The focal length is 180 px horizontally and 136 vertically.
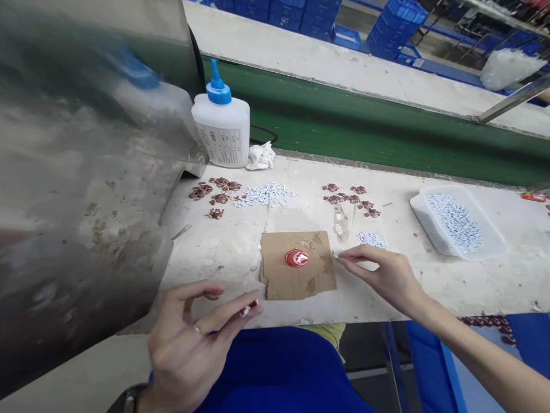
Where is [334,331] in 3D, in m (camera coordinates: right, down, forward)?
(0.146, 0.400, 0.417)

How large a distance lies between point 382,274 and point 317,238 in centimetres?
12.8

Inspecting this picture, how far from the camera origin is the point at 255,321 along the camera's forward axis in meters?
0.267

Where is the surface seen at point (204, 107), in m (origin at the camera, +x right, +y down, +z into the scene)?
(-0.086, -0.161, 0.230)

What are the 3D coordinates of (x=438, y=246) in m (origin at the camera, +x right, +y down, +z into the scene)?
(0.358, 0.115, 0.356)

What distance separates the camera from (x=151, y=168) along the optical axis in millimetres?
186

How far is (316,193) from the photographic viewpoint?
1.248 feet

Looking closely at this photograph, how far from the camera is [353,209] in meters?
0.377

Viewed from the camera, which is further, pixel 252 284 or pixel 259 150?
pixel 259 150

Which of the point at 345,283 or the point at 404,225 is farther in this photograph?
the point at 404,225

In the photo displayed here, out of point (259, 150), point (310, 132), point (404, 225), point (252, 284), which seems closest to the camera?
point (252, 284)

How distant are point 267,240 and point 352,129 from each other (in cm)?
47.5

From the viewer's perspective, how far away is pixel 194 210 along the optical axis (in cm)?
32.4

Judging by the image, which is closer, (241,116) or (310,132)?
(241,116)

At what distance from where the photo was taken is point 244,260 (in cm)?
30.1

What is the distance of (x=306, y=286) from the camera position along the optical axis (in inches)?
11.51

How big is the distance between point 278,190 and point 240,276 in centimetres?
21.3

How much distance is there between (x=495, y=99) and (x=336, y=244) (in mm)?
1310

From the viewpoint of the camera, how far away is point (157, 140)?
0.186m

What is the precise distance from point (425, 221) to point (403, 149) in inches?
11.81

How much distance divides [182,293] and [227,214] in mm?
184

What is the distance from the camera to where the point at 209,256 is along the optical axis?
0.978ft

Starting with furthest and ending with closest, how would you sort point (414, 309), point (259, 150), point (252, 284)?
point (259, 150), point (252, 284), point (414, 309)
